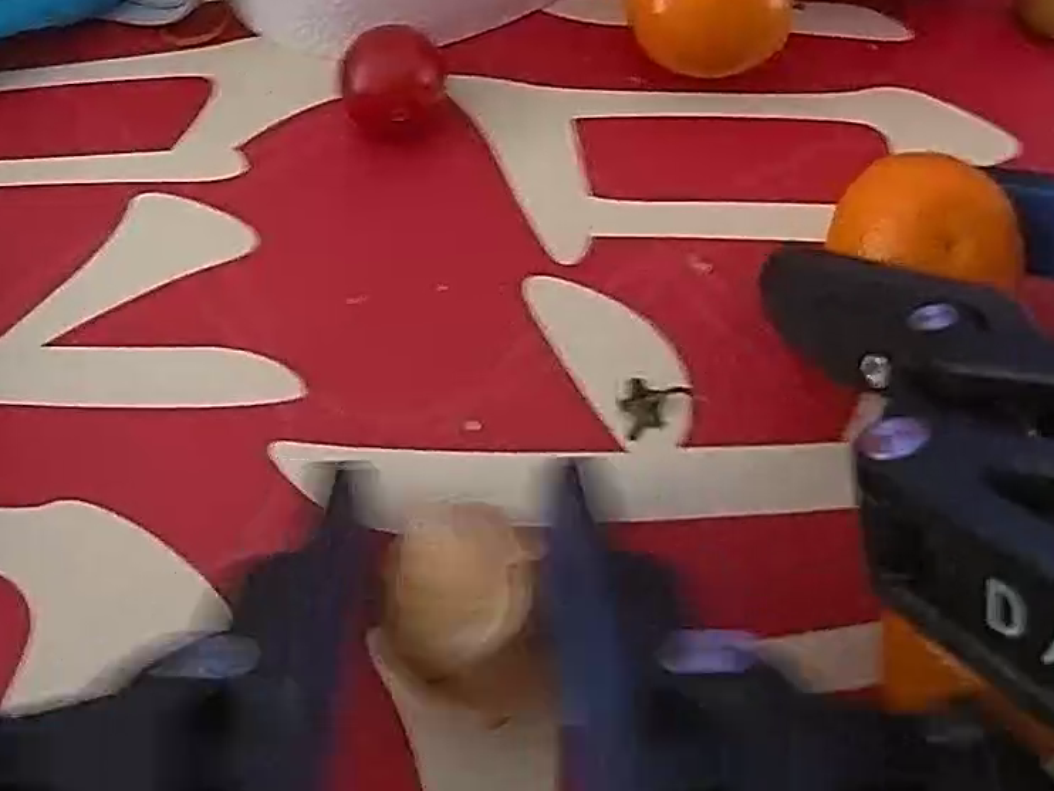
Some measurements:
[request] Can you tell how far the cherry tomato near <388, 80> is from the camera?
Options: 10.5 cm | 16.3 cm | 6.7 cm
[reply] 16.3 cm
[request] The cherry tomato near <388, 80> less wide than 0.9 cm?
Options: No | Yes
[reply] No
